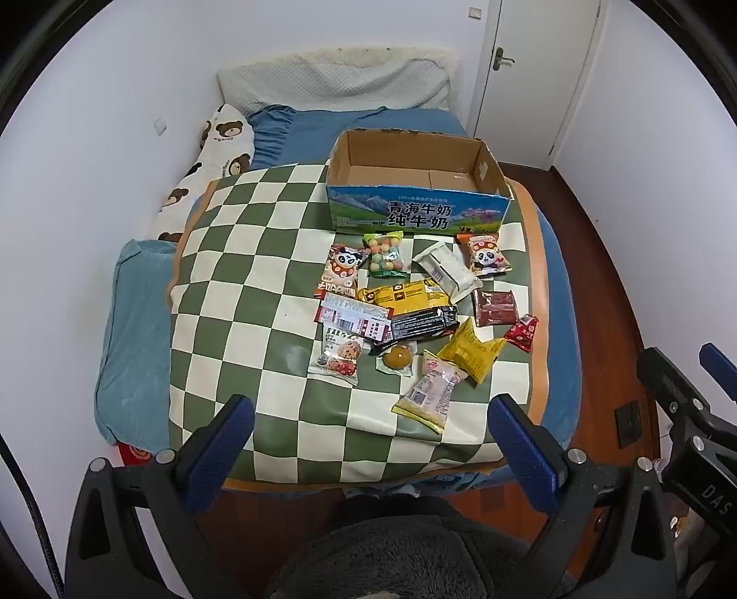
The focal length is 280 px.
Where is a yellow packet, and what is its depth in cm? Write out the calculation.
Pixel: (423, 294)
Endpoints: (370, 303), (443, 291)
Size in pixels = √((443 − 370)² + (303 − 291)²) = 74 px
True size ≈ 13.2 cm
Depth = focal length × true size / size in pixels = 280 × 13.2 / 74 = 49.9 cm
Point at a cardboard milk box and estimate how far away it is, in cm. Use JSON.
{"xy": [451, 169], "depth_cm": 64.4}
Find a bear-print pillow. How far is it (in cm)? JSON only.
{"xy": [226, 144], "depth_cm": 119.3}
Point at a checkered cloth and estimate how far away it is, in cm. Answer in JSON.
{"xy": [254, 248], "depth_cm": 56.6}
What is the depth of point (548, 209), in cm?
175.7
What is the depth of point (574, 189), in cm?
175.9
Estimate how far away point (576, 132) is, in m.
1.477
